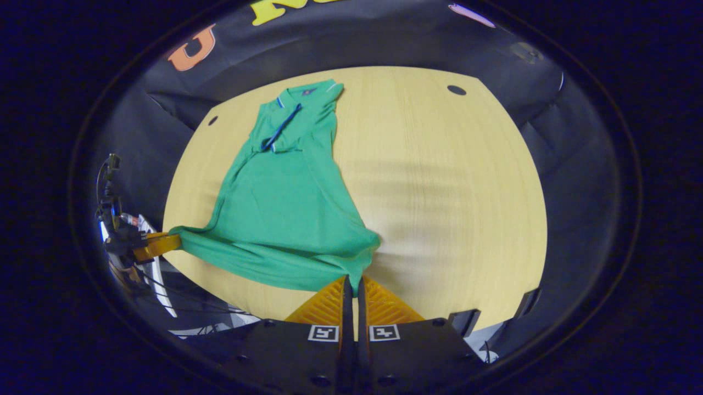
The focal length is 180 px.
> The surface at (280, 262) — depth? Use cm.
From where the picture was taken, the surface at (280, 262) is about 23.5 centimeters away.
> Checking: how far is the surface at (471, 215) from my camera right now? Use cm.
Seen from the camera, the surface at (471, 215) lies at a depth of 22.8 centimeters.
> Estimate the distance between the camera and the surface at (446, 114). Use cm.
In camera coordinates, the surface at (446, 114) has a depth of 29.6 centimeters.
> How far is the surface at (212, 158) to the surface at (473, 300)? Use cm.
Taking depth into account, the surface at (212, 158) and the surface at (473, 300) are 70.6 centimeters apart.
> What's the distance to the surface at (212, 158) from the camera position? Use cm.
In this image, the depth of the surface at (212, 158) is roughly 36.8 centimeters.
